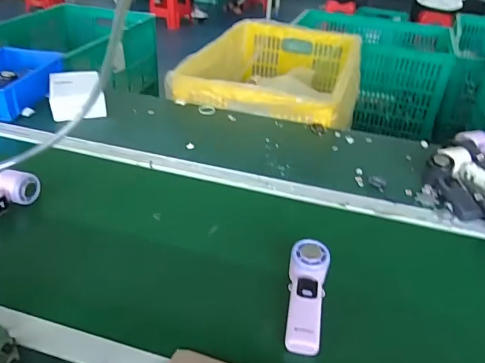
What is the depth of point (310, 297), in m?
0.574
